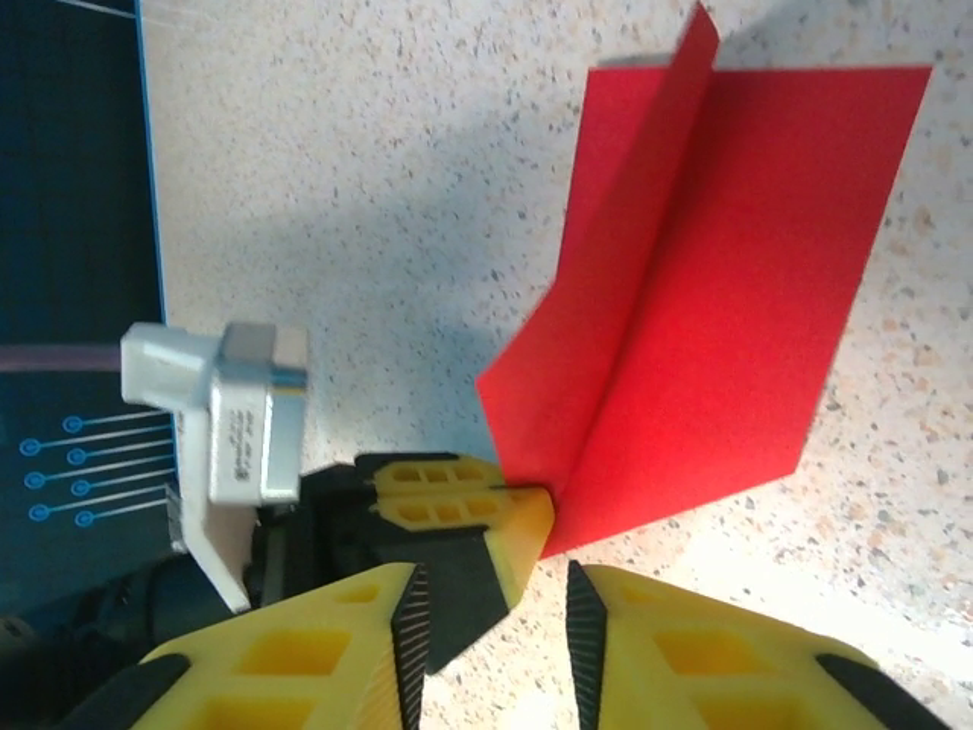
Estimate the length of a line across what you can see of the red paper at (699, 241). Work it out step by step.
Real size: about 14.9 cm
Endpoints: (598, 537), (758, 72)
Size in pixels = sqrt((758 - 598)^2 + (537 - 72)^2) = 492 px
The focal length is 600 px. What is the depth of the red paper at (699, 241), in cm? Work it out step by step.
Distance from the camera = focal length * real size / size in pixels = 600 * 14.9 / 492 = 18.2 cm
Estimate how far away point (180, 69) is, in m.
0.504
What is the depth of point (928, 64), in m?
0.125
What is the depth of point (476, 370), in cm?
24.8
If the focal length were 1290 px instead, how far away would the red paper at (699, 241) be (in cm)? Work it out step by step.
Distance from the camera = focal length * real size / size in pixels = 1290 * 14.9 / 492 = 39.1 cm
